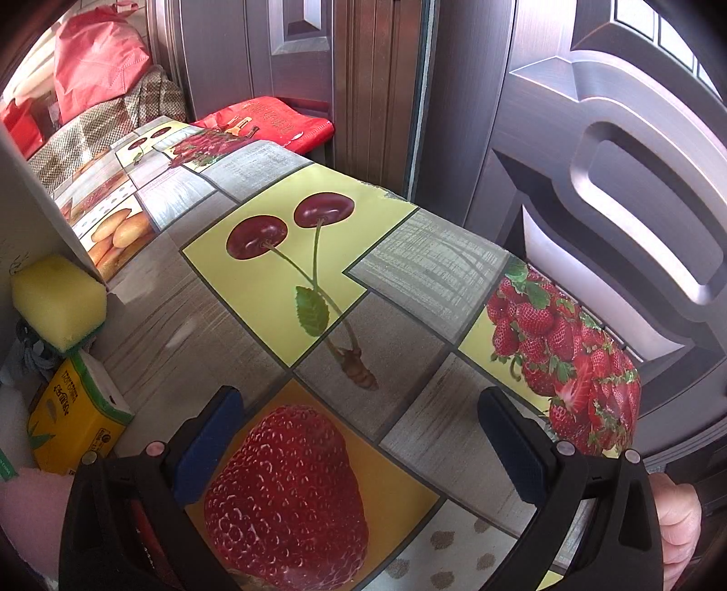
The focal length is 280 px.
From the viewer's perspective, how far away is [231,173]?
202mm

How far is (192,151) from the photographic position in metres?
0.245

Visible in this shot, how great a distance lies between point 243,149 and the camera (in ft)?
0.730

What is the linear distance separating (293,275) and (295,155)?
0.138 meters

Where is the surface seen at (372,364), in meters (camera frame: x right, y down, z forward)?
(0.005, 0.024, 0.118)

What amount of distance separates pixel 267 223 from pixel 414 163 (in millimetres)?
211

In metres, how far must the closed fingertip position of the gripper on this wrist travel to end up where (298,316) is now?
0.045

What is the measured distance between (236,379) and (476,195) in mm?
409

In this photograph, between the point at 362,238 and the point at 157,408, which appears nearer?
the point at 157,408

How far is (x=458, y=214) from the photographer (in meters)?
0.425

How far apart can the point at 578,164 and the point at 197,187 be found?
41.9 centimetres

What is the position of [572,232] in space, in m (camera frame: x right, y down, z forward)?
(0.293, -0.104, 0.296)

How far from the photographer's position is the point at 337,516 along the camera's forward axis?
0.275 ft

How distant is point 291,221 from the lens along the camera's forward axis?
0.551 ft

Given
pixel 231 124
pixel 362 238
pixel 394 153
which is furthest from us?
pixel 231 124

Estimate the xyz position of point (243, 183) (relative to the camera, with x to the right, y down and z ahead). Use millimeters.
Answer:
(-93, -99, 194)

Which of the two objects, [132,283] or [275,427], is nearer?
[275,427]

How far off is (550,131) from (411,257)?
0.293m

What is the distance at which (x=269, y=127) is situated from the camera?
48.7cm

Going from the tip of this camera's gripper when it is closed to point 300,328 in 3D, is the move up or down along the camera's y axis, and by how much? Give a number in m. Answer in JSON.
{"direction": "up", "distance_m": 0.028}

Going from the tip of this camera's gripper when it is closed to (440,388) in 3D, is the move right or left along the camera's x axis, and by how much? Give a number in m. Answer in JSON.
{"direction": "right", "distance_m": 0.032}

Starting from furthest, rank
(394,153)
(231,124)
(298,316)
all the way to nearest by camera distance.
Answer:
(231,124), (394,153), (298,316)

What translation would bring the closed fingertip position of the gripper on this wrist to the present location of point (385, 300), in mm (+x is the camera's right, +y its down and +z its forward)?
(11, -40, 5)

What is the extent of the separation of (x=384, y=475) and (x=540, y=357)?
9.1 cm

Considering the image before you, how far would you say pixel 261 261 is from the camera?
0.150 meters

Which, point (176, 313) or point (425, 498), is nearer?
point (425, 498)

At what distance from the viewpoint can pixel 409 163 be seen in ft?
0.957
